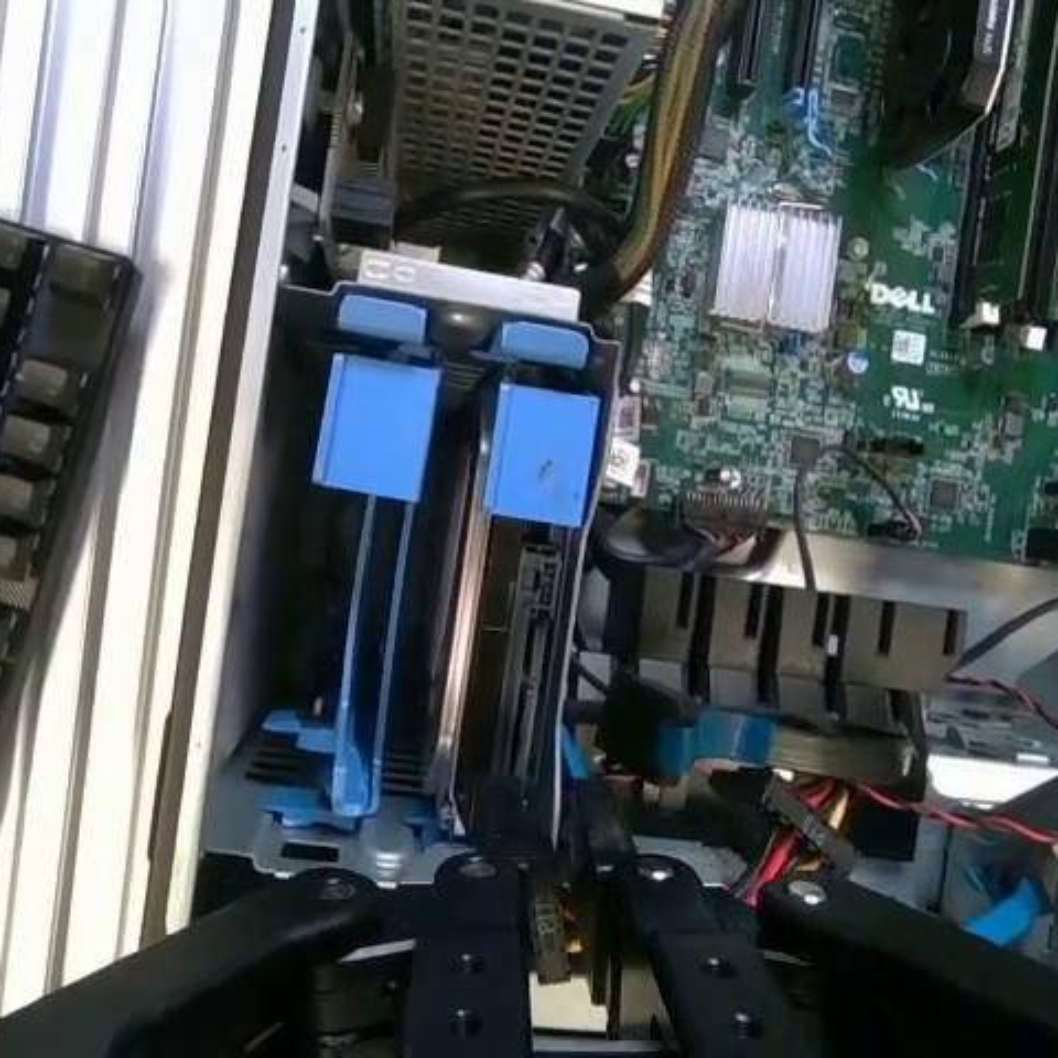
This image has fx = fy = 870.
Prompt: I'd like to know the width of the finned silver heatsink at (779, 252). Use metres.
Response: Approximately 0.044 m

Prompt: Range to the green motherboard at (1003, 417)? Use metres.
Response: Approximately 0.334 m

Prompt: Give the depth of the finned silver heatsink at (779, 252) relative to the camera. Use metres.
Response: Approximately 0.314 m

